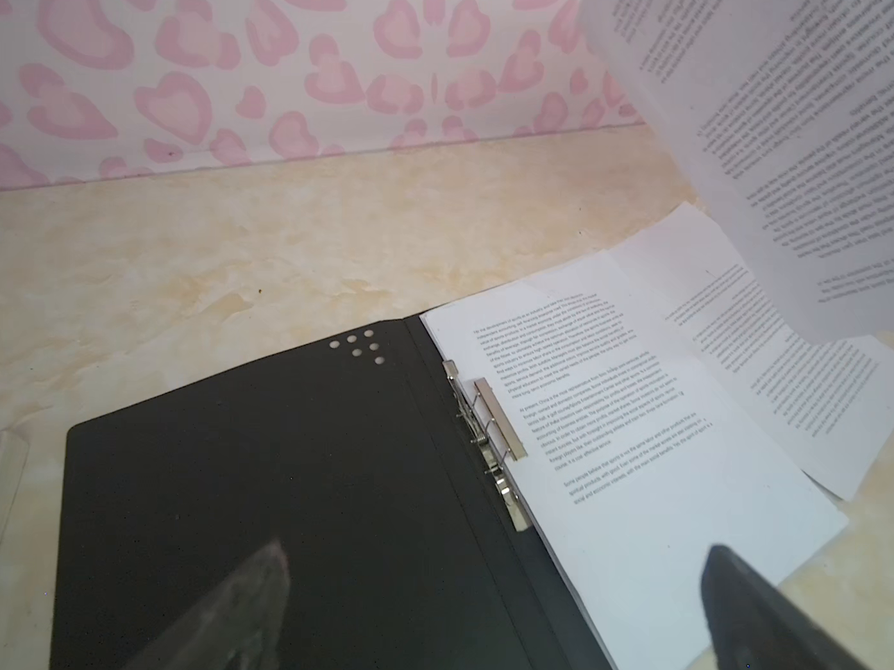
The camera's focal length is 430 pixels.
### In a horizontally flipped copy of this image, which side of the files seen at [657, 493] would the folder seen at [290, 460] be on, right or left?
right

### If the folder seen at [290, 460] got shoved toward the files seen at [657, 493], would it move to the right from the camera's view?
yes

